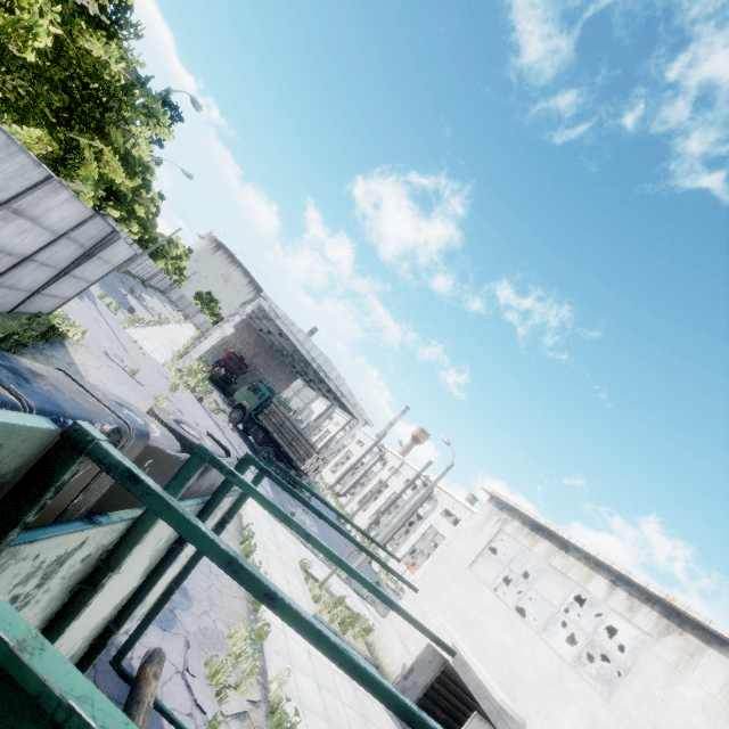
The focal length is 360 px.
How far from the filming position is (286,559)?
47.3ft

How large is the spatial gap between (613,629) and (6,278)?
28.6 metres

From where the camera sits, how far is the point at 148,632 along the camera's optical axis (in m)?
5.91

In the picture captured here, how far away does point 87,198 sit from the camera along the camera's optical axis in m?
12.3

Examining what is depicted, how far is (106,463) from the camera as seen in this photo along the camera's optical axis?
1599mm

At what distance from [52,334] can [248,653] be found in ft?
34.8

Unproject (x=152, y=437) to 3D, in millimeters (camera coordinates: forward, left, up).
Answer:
(3660, 2133, -738)

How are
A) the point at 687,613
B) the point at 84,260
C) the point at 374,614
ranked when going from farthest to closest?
1. the point at 374,614
2. the point at 84,260
3. the point at 687,613

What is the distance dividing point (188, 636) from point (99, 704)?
764 centimetres

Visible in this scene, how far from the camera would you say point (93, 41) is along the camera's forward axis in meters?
9.79

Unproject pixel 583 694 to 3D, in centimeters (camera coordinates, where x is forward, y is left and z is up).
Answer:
(970, -584, -878)

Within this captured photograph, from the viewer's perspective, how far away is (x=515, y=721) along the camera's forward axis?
33.1 feet

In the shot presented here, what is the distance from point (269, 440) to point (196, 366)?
45.0 ft

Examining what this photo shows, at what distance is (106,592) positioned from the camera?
328cm

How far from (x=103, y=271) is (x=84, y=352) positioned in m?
3.01

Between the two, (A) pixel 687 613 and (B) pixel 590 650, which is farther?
(B) pixel 590 650

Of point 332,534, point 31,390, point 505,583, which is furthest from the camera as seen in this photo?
point 332,534

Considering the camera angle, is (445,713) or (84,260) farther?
(445,713)

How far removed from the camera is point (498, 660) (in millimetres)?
11438

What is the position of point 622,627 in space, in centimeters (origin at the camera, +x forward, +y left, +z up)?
(1784, -1263, -1285)

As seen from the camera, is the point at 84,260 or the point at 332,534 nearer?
the point at 84,260

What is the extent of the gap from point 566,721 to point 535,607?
9.59m

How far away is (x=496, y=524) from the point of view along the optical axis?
49.6ft
